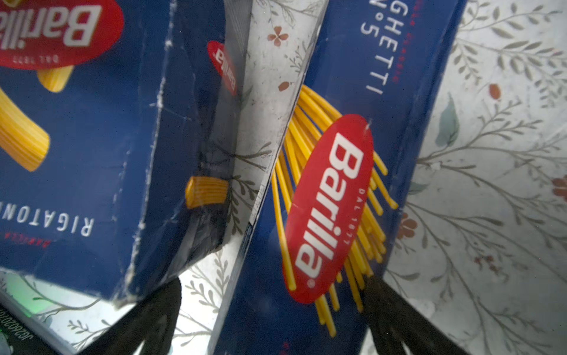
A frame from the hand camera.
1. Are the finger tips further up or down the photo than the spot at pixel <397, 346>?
up
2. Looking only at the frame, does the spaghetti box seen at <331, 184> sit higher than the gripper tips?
yes
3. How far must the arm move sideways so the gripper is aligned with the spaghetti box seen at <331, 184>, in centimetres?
right: 2.7
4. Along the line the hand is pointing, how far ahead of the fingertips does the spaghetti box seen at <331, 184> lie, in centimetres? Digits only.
1.5
